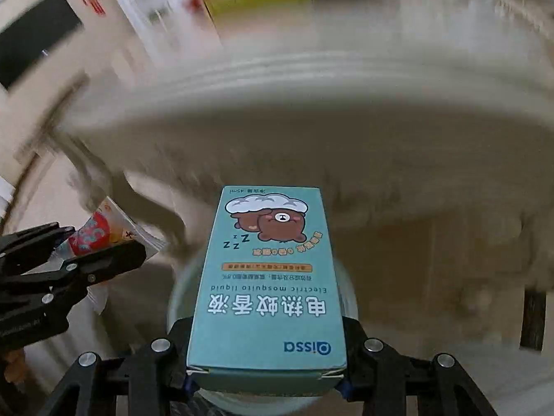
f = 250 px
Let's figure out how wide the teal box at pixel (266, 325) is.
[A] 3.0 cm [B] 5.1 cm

B

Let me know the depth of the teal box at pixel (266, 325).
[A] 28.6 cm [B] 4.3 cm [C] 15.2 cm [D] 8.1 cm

D

